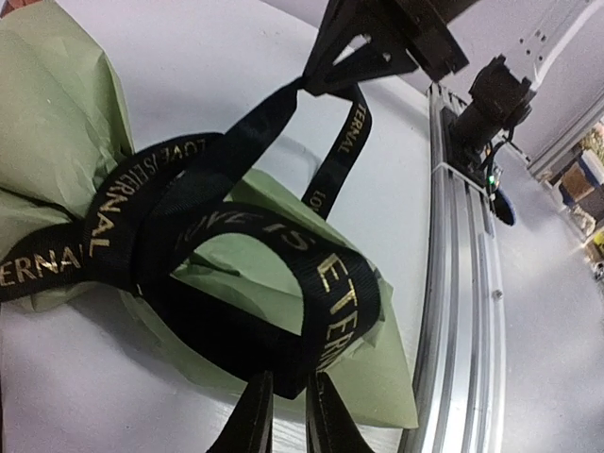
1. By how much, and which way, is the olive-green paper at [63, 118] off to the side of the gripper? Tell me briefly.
97 mm to the left, roughly.
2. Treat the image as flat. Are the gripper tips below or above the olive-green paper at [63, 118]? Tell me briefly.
In the image, the gripper tips are below the olive-green paper at [63, 118].
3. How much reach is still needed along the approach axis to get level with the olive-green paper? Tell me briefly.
Around 52 mm to go.
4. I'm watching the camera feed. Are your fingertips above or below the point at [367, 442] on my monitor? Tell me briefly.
The fingertips appear above the point at [367, 442] in the 2D image.
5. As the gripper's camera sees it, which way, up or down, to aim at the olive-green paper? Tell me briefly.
Should be up.
